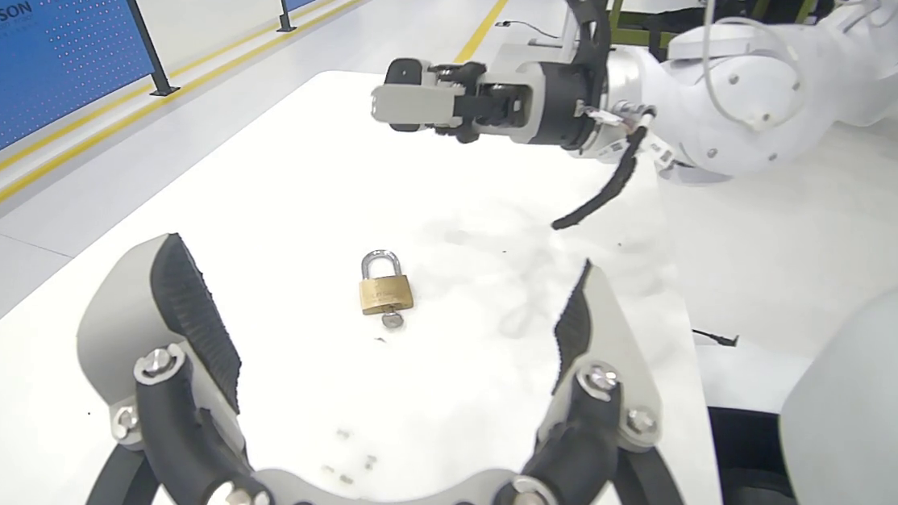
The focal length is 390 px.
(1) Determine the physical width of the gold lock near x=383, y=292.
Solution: 4.2cm.
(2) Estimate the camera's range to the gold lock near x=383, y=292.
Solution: 33.5cm.
